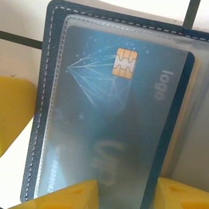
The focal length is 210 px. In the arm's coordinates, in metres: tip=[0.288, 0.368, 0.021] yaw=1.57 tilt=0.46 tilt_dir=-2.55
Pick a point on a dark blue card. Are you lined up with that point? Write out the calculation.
Dark blue card: pixel (110, 126)
Going straight down, the gripper lands at: (125, 190)
Error right in the picture: about -0.005 m
Error up in the picture: about 0.029 m
Picture right, in the arm's axes = (cos(yaw), sin(yaw)) = (cos(1.57), sin(1.57)) = (0.001, 1.000)
Picture up, in the arm's axes = (-sin(yaw), cos(yaw)) = (-1.000, 0.001)
Move = error right * picture right + error up * picture up = -0.005 * (0.001, 1.000) + 0.029 * (-1.000, 0.001) = (-0.029, -0.005) m
New position = tip + move = (0.288, 0.368) + (-0.029, -0.005) = (0.259, 0.363) m
Distance to move = sqrt((-0.029)^2 + (-0.005)^2) = 0.029 m
Lined up (within 0.02 m)? 0.029 >= 0.02, so no
